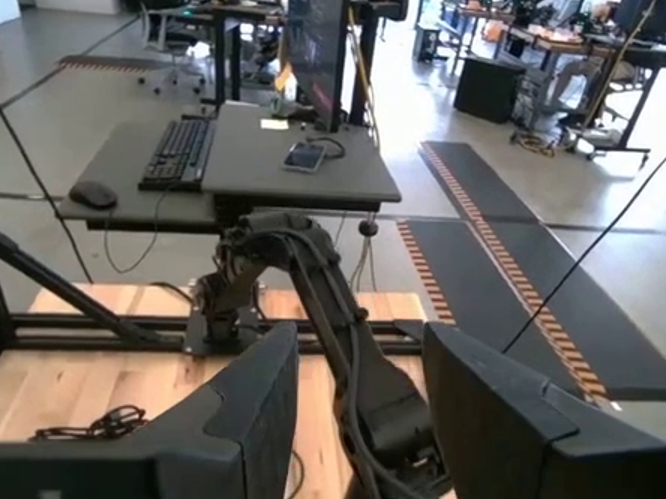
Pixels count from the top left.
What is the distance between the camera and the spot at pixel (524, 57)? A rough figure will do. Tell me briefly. About 19 ft.
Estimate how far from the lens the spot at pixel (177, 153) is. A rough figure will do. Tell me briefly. Roughly 4 ft.
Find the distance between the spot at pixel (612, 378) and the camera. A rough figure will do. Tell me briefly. Approximately 7 ft.
